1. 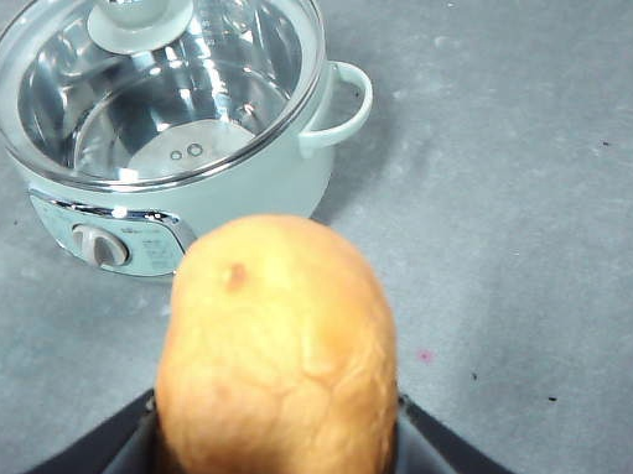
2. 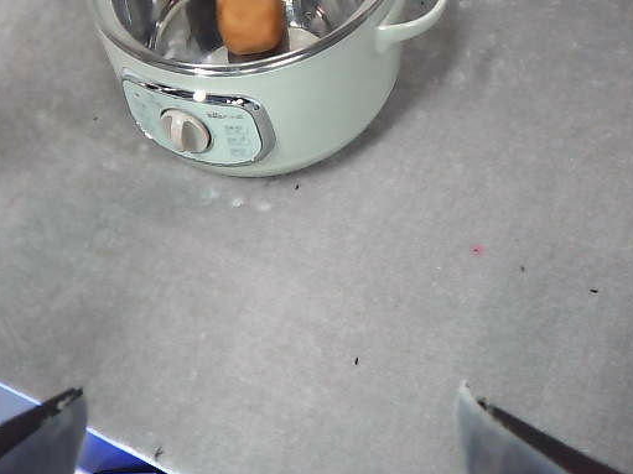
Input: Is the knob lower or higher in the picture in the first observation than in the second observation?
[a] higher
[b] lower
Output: b
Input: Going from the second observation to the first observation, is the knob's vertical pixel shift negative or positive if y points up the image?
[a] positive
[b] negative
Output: b
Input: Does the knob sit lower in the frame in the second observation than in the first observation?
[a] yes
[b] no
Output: b
